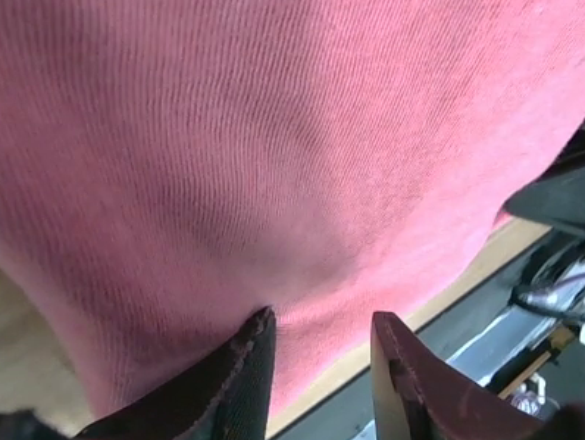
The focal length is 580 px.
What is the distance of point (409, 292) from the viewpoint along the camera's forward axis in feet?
0.673

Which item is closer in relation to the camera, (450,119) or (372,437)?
(450,119)

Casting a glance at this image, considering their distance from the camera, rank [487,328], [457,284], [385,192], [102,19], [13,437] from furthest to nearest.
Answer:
[487,328] → [457,284] → [385,192] → [102,19] → [13,437]

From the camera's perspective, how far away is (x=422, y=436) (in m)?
0.071

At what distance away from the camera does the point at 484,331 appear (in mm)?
430

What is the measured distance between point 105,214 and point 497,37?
0.275 ft

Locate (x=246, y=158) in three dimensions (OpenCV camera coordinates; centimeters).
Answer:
(-0.7, -1.0, 9.6)

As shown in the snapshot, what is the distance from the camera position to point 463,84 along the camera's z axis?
12.1 cm

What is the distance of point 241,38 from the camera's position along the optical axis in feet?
0.262

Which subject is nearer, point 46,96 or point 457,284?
point 46,96

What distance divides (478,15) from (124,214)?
7.4 cm

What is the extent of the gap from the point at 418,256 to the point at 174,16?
0.418ft

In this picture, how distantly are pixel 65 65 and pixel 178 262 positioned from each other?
4.4 centimetres

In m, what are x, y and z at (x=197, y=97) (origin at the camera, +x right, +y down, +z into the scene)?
(-0.013, -0.017, 0.082)

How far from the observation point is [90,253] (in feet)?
0.284

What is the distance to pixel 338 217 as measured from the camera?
0.127 meters

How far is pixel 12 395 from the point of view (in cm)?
10.6
